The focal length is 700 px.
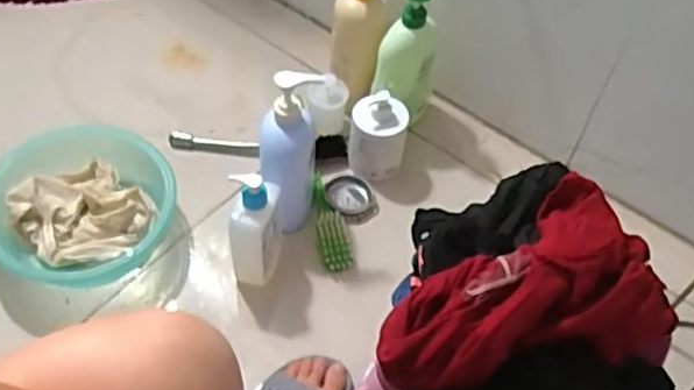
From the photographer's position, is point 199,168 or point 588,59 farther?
point 199,168

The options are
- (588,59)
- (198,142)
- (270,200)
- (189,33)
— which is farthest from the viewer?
(189,33)

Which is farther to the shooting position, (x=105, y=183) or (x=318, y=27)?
(x=318, y=27)

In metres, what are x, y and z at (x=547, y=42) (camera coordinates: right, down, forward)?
(0.295, -0.224, 1.045)

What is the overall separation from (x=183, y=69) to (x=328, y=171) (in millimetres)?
364

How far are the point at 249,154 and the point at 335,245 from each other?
231 millimetres

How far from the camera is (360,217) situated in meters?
1.103

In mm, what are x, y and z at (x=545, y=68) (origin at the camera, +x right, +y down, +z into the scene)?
(303, -194, 1086)

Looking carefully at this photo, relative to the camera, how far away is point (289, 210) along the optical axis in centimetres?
102.0

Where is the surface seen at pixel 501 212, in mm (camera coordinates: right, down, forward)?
(136, 16, 623)

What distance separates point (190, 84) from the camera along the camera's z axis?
4.134 ft

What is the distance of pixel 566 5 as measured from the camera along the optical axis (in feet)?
3.212

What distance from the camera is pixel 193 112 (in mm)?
1235

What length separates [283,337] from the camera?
98.1 centimetres

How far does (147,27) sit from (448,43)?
0.591 metres

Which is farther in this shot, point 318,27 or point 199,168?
point 318,27

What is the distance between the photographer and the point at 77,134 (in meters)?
1.033

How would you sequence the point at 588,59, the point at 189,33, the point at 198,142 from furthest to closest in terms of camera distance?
the point at 189,33, the point at 198,142, the point at 588,59

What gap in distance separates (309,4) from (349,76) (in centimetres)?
45.1

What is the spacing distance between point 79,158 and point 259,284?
328 mm

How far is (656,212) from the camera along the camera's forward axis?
1054 millimetres

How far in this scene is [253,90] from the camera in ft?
4.152

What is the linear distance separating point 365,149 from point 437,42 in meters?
0.197
